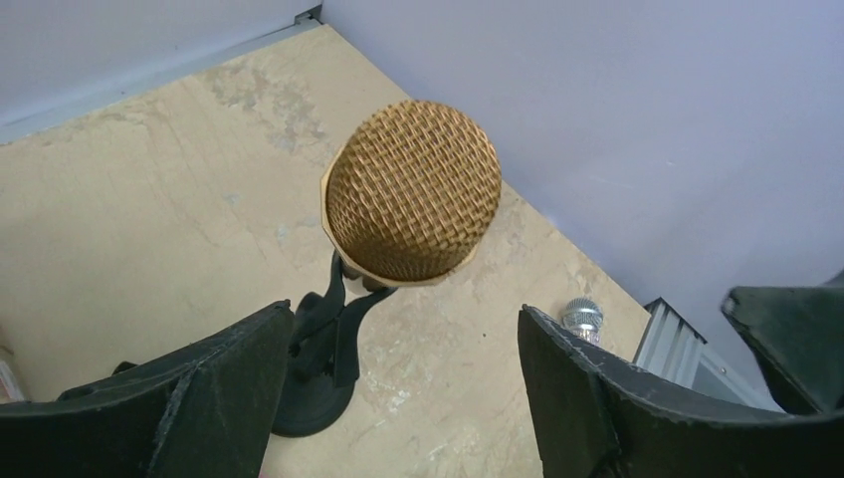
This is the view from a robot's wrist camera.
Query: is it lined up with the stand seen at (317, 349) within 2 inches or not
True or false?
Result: false
